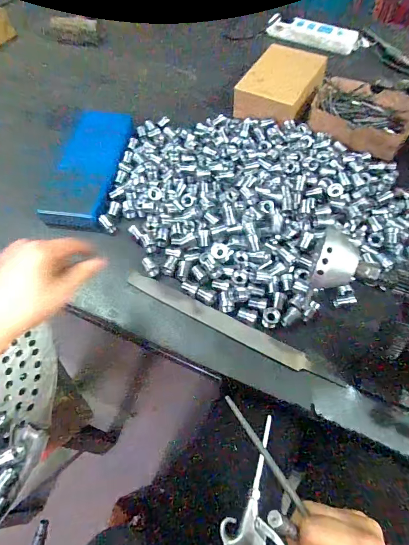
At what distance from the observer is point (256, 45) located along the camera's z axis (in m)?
0.839

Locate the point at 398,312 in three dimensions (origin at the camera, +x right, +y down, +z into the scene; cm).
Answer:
(22.7, 4.7, 39.6)

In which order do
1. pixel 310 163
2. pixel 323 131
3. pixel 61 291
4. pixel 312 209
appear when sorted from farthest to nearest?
1. pixel 323 131
2. pixel 310 163
3. pixel 312 209
4. pixel 61 291

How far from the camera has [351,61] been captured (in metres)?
0.783

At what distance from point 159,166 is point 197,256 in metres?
0.185

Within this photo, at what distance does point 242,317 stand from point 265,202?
178 mm

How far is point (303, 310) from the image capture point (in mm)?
425

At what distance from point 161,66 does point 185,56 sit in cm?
7.4

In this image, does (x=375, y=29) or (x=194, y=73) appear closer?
(x=375, y=29)

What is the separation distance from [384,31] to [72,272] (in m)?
0.846

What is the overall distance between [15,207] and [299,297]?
86.4 cm

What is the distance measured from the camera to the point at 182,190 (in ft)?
1.761

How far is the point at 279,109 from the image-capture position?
1.986ft

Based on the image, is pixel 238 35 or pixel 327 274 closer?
pixel 327 274

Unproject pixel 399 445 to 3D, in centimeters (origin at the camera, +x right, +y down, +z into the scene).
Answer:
(21.6, 19.2, 37.4)

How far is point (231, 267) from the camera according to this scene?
1.523ft

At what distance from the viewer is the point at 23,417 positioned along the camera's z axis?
410 mm

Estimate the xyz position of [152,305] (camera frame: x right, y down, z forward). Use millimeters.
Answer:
(-70, 44, 451)

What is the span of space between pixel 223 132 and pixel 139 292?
0.325 metres

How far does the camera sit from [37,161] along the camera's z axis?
0.964 meters

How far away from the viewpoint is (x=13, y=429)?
1.317 ft

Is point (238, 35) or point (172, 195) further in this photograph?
point (238, 35)

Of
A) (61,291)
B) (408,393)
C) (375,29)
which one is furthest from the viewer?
(375,29)
